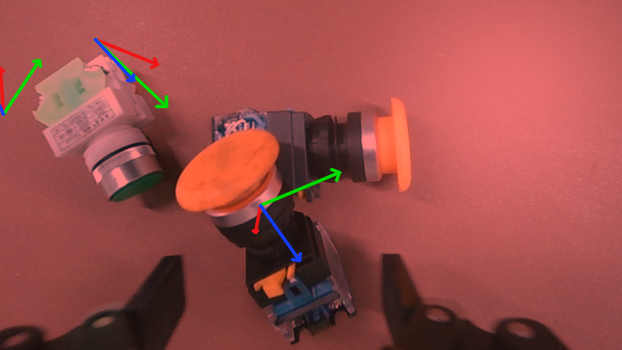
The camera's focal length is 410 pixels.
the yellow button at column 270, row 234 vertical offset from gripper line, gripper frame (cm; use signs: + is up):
2
